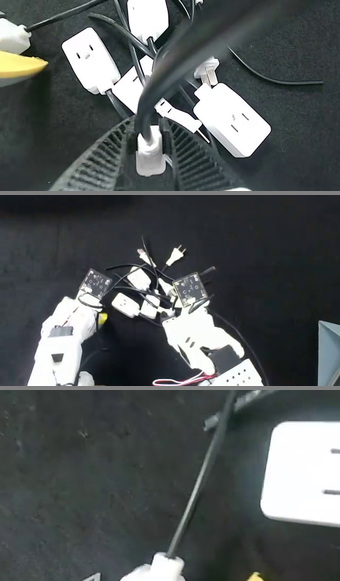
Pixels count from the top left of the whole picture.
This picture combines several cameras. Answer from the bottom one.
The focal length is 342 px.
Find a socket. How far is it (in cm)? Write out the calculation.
Pixel: (320, 475)
Endpoints: (316, 421), (316, 524)
Span in the image = 524 - 421 = 103 px
Physical span ≈ 3.0 cm
Distance from the camera = focal length * physical span / span in the image = 342 * 3.0 / 103 = 10.0 cm
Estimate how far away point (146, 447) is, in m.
0.140
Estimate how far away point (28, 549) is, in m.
0.154
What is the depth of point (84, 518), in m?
0.147
